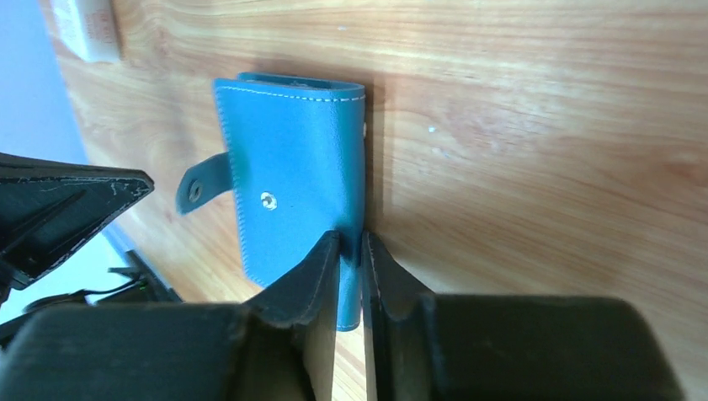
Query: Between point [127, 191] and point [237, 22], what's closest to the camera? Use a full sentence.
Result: In this photo, of point [127, 191] and point [237, 22], the one closer to the camera is point [237, 22].
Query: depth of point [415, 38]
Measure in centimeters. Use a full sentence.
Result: Along the camera's viewing axis, point [415, 38] is 10.9 cm out.
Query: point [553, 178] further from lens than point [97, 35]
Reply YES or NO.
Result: NO
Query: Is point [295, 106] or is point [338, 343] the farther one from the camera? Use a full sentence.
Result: Comparing point [338, 343] and point [295, 106], the more distant object is point [338, 343].
